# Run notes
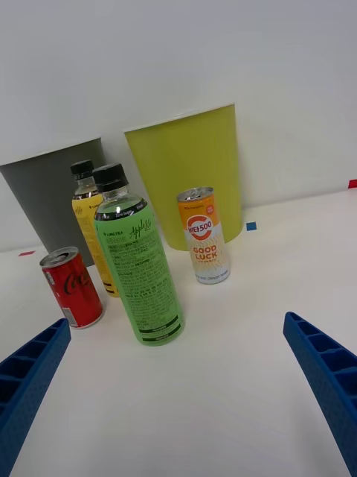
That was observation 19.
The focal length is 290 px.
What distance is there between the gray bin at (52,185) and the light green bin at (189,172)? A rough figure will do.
0.24 m
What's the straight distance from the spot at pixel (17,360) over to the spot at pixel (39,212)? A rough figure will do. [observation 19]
0.47 m
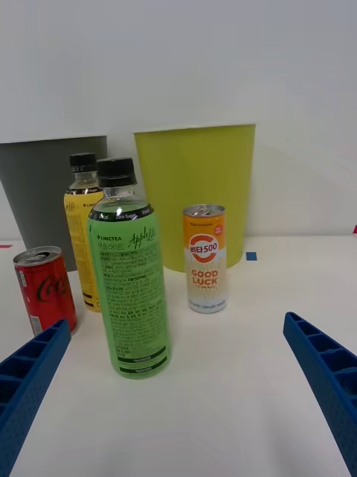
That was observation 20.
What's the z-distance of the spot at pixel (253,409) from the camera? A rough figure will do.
0.25 m
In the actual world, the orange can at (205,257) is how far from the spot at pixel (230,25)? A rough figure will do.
0.41 m
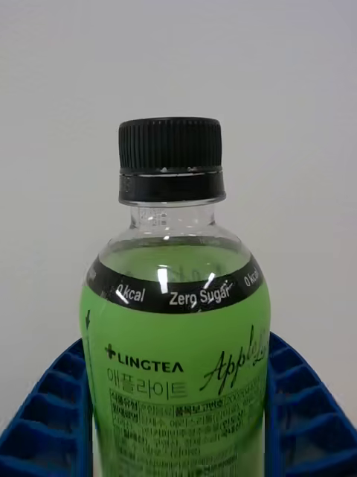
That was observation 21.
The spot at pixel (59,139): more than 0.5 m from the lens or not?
no
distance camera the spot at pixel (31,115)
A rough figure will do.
0.21 m
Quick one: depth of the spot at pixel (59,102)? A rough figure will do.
0.21 m
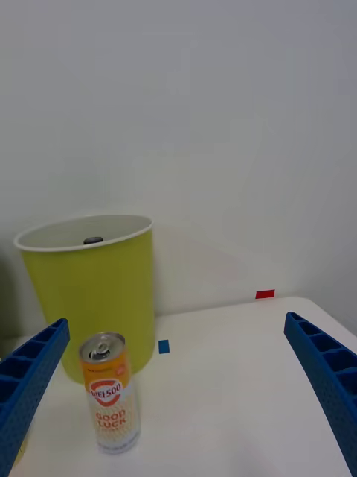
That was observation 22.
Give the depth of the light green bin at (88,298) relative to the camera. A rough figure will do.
0.39 m
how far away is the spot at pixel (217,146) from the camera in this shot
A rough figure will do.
0.53 m
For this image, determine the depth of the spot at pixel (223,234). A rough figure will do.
0.59 m
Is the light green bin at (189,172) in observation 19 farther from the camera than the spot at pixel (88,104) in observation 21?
yes
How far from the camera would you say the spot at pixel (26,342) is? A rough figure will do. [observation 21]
0.24 m
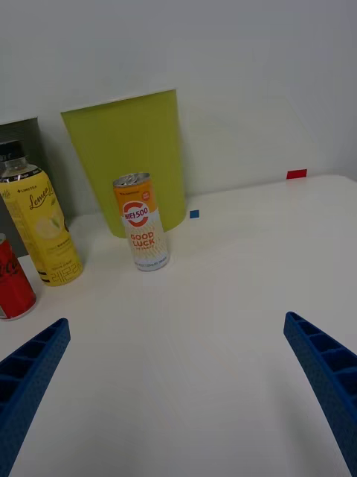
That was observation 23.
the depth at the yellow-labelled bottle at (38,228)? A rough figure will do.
0.39 m
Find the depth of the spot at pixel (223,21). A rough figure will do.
0.51 m
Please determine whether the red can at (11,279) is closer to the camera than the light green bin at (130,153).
yes
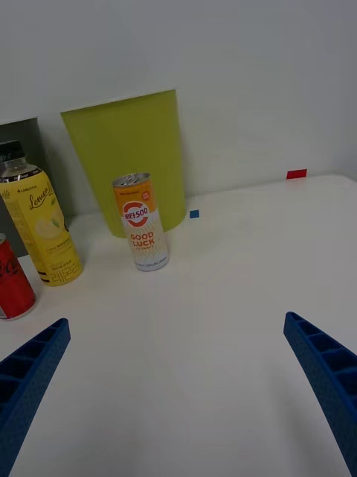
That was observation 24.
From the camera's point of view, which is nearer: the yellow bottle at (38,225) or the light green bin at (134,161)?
the yellow bottle
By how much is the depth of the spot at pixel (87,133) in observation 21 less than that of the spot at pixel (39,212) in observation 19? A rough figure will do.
0.32 m
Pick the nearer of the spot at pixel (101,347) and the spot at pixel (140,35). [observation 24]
the spot at pixel (101,347)
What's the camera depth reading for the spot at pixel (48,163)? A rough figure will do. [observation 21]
0.22 m
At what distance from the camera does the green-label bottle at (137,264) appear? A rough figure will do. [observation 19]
0.29 m
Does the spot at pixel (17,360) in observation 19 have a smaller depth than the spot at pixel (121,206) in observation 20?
yes
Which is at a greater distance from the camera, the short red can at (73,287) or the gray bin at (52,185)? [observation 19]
the gray bin
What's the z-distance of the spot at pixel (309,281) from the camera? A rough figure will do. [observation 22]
0.66 m
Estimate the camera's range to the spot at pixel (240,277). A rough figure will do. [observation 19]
0.43 m
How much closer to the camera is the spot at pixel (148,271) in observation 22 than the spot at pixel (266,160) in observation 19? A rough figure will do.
0.17 m
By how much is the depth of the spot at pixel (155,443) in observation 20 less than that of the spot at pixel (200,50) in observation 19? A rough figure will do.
0.31 m
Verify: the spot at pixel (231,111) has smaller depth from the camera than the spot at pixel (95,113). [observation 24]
no
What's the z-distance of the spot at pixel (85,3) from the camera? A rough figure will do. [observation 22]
0.43 m
